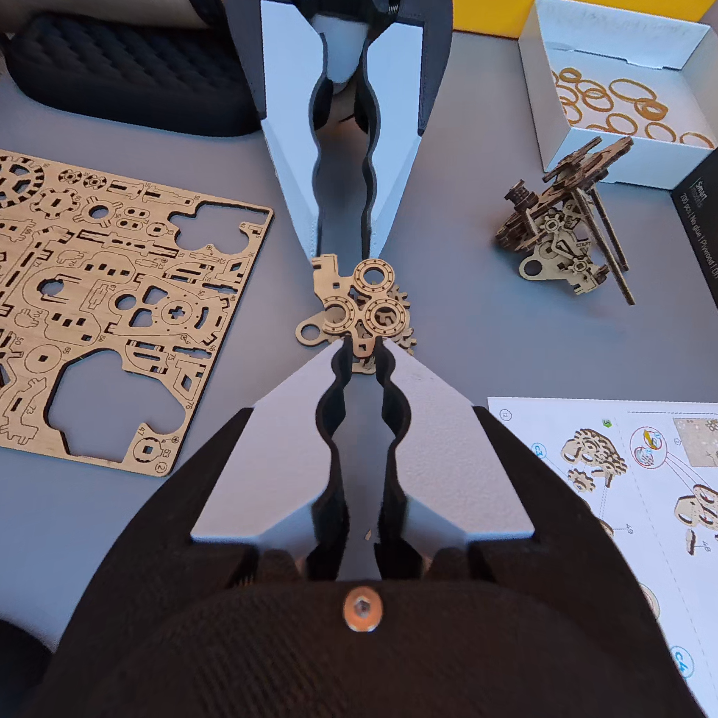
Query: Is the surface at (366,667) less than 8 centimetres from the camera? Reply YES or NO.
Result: YES
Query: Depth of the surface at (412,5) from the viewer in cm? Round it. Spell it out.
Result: fifteen centimetres
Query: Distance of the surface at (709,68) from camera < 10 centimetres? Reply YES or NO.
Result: NO
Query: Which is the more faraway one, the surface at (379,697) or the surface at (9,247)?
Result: the surface at (9,247)
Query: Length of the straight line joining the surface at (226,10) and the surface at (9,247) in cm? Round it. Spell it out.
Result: seventeen centimetres
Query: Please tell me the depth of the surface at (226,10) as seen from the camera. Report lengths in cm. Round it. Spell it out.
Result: fourteen centimetres
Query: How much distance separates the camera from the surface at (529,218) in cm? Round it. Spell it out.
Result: nineteen centimetres
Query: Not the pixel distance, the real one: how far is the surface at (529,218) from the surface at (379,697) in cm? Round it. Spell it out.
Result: twenty-one centimetres
